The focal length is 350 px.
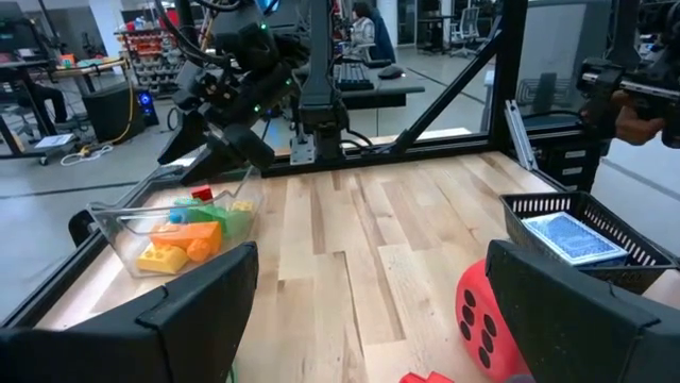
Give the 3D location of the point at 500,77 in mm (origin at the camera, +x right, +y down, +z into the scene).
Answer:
(309, -230, 669)

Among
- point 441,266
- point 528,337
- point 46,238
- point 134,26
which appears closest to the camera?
point 528,337

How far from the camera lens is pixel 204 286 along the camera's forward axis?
0.243 ft

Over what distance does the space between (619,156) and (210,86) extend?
10.070 ft

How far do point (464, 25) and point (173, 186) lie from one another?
17.890ft

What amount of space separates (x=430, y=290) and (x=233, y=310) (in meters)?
0.332

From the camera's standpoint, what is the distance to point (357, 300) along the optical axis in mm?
381

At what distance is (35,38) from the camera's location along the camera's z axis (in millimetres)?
3158

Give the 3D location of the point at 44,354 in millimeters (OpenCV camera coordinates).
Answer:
(-34, 18, 38)

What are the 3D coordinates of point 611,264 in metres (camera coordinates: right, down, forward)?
(0.276, 0.072, 0.350)

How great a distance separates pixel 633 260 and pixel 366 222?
31.8 cm

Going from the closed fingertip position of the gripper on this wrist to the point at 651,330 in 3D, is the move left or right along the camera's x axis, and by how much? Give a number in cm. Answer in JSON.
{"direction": "right", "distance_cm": 4.1}

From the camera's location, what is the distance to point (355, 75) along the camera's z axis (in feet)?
4.070

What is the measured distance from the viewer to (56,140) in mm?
3578

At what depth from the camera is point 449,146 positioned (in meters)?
0.735

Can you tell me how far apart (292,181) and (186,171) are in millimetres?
269

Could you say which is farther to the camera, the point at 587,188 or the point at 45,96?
the point at 45,96

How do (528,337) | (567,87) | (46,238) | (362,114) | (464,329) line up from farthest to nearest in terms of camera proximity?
1. (46,238)
2. (567,87)
3. (362,114)
4. (464,329)
5. (528,337)

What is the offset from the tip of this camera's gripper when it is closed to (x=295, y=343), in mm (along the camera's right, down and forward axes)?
(-56, 126, 226)

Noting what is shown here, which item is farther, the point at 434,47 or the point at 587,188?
the point at 434,47

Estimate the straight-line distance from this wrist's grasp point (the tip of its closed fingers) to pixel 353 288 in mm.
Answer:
301

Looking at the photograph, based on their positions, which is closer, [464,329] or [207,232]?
[464,329]

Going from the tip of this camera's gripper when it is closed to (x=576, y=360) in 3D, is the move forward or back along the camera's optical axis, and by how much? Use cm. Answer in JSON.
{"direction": "back", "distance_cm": 3.8}

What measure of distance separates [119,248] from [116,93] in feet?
13.949

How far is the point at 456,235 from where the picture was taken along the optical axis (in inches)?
18.64

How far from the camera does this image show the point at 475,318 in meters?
0.286

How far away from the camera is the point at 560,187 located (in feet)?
1.865
